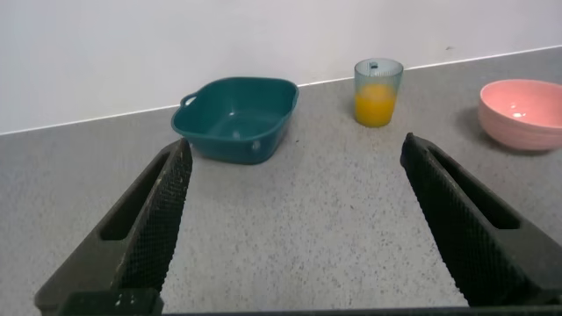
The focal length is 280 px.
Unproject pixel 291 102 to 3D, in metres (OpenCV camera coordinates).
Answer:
(0.032, -0.106, 0.551)

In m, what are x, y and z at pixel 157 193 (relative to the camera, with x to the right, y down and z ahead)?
(-0.037, 0.011, 0.088)

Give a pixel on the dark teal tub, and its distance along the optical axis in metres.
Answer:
[237, 118], 0.622 metres

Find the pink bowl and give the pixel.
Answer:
[522, 114]

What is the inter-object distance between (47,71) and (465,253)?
0.835m

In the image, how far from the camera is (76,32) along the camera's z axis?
0.601m

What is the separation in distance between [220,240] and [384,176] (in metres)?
0.270

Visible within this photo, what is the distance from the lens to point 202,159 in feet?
1.768

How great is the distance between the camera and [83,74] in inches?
25.71

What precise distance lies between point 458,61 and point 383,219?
572 millimetres

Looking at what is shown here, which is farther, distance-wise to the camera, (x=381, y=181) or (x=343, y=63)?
(x=343, y=63)

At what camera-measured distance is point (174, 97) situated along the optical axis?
711 mm

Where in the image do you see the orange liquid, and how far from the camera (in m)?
(375, 104), 0.516 m

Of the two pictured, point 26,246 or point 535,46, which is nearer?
point 26,246

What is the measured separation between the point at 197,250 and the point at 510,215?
37.3 cm

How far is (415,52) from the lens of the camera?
0.700 metres

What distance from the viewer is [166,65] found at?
66.1 centimetres

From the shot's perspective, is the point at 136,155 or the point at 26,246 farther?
the point at 136,155

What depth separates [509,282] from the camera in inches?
2.57

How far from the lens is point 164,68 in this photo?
66.6 centimetres
